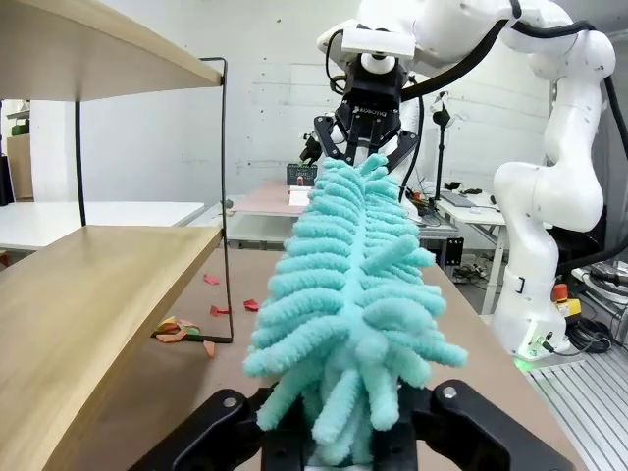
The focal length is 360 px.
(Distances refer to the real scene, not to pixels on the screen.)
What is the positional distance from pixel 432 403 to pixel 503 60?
381.6cm

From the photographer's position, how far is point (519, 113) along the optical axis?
9.923ft

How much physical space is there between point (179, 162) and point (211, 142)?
359 mm

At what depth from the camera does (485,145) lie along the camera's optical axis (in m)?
3.118

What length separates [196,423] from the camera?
0.087 meters

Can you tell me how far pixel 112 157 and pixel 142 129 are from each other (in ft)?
1.444

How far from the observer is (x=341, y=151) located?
418 millimetres

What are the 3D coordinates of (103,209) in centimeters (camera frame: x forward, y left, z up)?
(119.7, 80.9, 11.9)

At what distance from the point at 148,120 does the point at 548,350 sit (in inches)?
103.33

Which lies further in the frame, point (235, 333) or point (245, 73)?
point (245, 73)

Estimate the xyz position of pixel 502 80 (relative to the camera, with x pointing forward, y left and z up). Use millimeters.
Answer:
(2932, -1872, 1583)

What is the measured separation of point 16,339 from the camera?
0.164 meters

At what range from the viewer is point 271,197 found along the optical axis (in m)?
1.861

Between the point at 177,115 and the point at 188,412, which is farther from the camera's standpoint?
the point at 177,115

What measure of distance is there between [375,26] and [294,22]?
2.941 metres

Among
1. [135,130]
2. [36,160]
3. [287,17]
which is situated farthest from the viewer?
[287,17]

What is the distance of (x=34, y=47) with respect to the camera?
119mm

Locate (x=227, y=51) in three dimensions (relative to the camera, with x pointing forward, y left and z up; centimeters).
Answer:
(285.5, 79.1, 172.0)

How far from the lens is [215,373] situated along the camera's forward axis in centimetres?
39.9

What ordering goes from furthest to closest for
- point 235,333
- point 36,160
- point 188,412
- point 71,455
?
point 36,160 > point 235,333 > point 188,412 > point 71,455

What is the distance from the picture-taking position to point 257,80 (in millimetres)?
2949

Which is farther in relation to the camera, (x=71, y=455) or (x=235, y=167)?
(x=235, y=167)

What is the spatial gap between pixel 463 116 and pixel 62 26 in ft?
11.408
